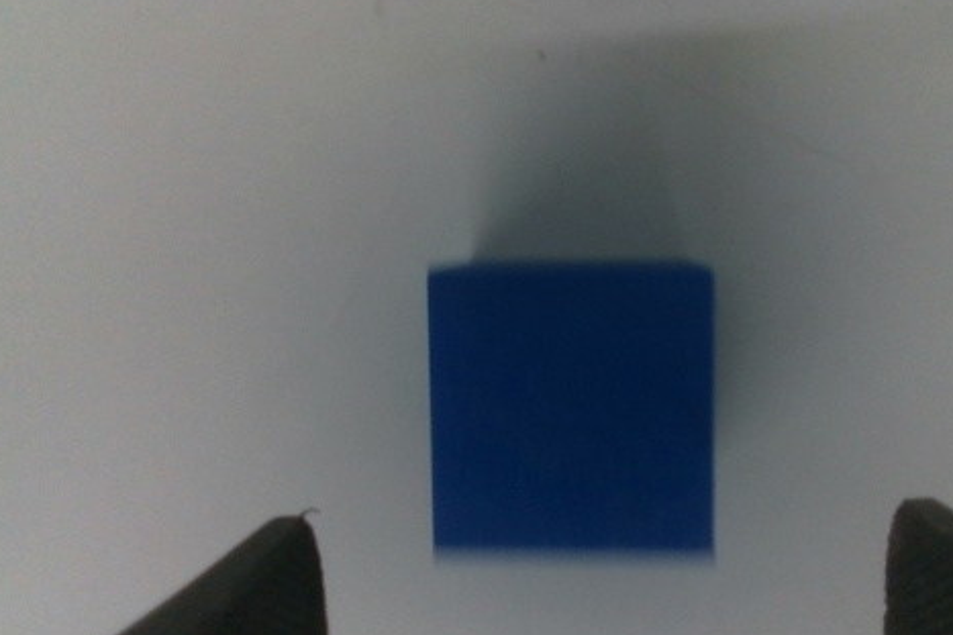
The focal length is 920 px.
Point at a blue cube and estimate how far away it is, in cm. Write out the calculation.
Location: (568, 411)
Edges: (431, 409), (713, 409)
Span in pixels = 713 - 431 = 282 px
Real span ≈ 5.0 cm
Depth = focal length × real span / span in pixels = 920 × 5.0 / 282 = 16.3 cm
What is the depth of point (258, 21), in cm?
20.0
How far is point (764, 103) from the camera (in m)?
0.199
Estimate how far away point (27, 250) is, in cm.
20.8
